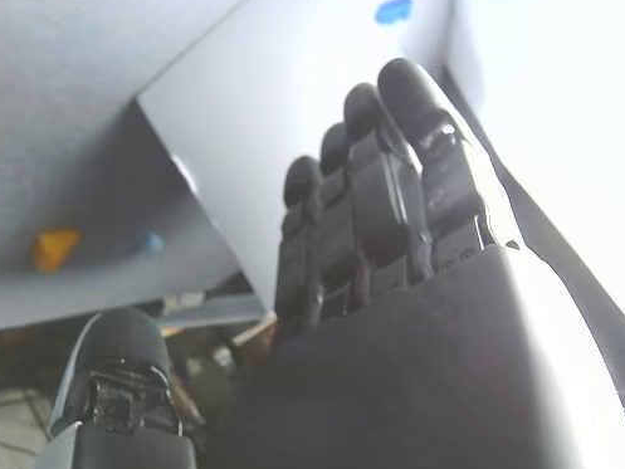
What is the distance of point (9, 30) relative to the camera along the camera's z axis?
0.185 meters

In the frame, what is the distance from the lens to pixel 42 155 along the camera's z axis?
0.870 ft

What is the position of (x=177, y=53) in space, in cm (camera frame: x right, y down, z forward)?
(-8.2, -11.0, 25.5)

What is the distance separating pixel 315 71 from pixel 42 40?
13.5 cm

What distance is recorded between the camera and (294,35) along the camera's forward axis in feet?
0.781

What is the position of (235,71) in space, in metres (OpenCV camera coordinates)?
(-0.045, -0.096, 0.247)

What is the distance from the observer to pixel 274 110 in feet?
0.782

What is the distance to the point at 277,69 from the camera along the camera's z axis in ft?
0.786

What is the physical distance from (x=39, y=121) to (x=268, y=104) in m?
0.132

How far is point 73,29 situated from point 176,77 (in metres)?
0.064

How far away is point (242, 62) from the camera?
0.808 feet

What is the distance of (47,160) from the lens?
271 millimetres

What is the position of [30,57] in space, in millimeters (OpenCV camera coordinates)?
(-137, -86, 203)

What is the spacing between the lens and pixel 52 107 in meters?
0.236

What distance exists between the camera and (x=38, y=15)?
0.611ft
